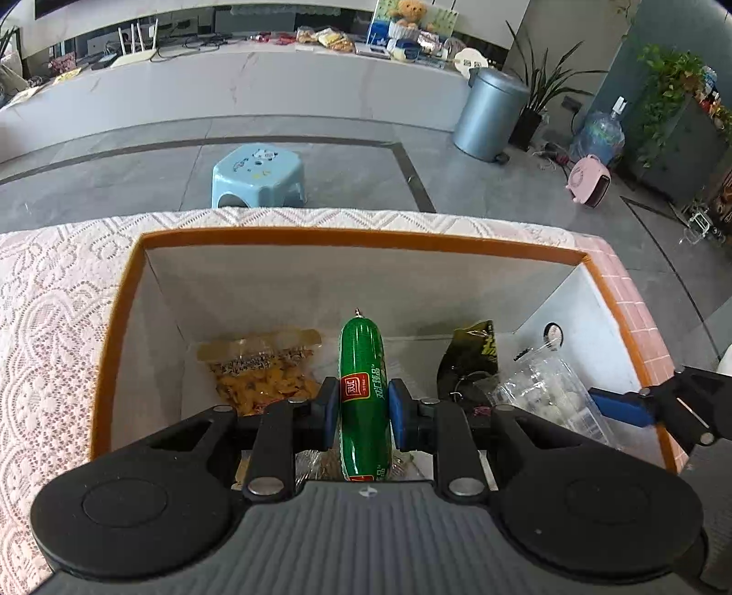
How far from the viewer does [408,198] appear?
1082mm

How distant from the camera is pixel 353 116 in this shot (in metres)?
1.33

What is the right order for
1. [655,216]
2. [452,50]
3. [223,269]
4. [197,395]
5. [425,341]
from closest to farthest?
[223,269]
[197,395]
[425,341]
[452,50]
[655,216]

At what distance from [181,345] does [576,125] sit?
8.226ft

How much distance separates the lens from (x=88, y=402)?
0.18 metres

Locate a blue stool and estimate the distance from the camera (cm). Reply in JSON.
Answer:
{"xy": [259, 176], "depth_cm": 75.9}

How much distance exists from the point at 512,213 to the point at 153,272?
1.26 meters

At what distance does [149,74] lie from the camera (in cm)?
90.5

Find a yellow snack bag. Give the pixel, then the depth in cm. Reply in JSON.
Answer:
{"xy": [263, 371], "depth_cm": 20.9}

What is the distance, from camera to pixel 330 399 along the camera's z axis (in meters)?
0.12

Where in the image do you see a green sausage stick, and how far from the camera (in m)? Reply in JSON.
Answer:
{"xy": [363, 389], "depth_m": 0.137}

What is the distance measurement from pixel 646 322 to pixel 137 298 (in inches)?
22.42

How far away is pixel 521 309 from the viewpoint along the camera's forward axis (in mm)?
261

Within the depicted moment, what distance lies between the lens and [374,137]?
1.28 meters

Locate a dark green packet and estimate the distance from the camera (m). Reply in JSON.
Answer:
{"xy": [471, 357], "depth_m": 0.222}

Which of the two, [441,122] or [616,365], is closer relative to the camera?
[616,365]

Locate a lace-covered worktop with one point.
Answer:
(55,321)

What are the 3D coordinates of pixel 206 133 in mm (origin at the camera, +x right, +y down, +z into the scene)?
(-633, -675, 1100)

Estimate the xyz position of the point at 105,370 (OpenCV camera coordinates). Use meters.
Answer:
(-0.106, 0.026, 0.105)

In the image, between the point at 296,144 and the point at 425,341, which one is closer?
the point at 425,341

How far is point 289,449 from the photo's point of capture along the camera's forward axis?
76 millimetres

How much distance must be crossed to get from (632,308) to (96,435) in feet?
1.85

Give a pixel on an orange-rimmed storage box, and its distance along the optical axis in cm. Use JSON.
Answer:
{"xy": [357, 240], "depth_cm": 17.4}
